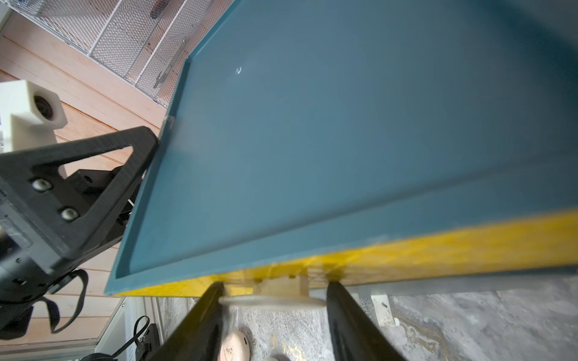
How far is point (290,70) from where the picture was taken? 8.7 centimetres
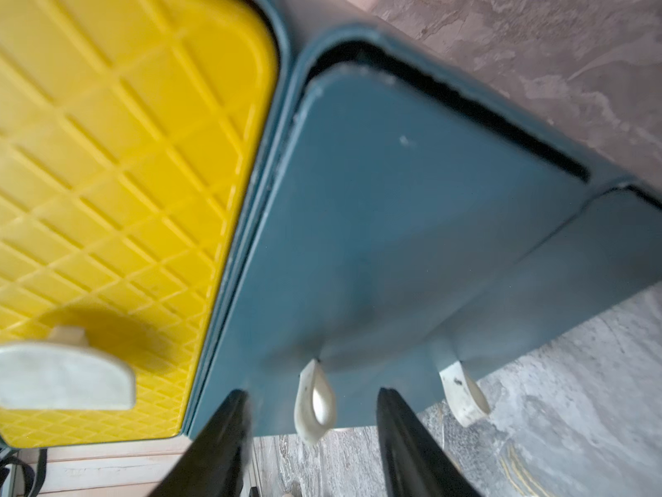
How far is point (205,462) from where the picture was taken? 6.3 centimetres
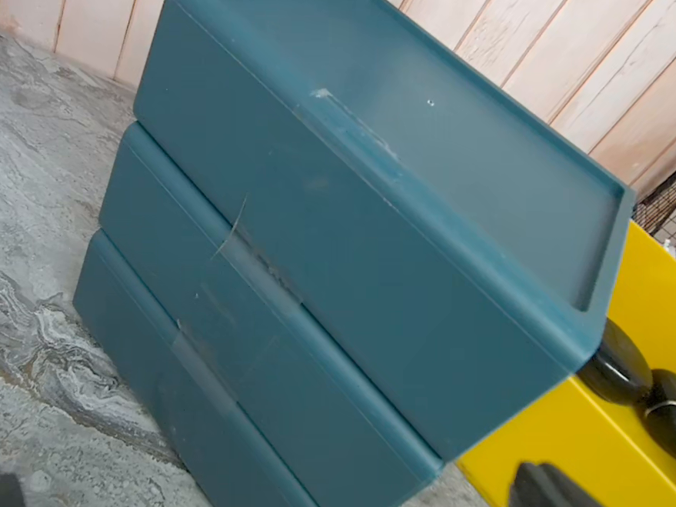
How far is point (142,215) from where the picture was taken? 25.3 centimetres
